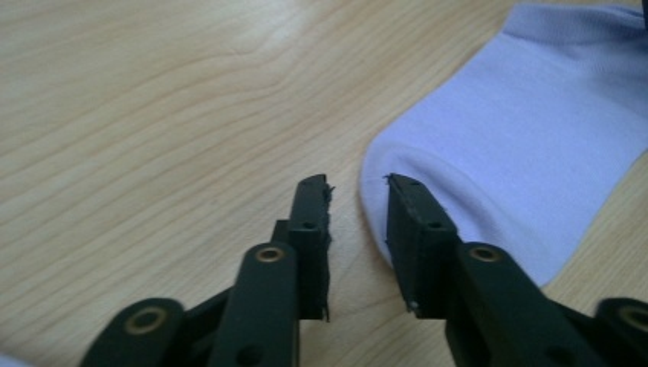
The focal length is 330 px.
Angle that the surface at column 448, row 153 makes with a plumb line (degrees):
85
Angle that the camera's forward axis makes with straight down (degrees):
27
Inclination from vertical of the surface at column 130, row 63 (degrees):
90
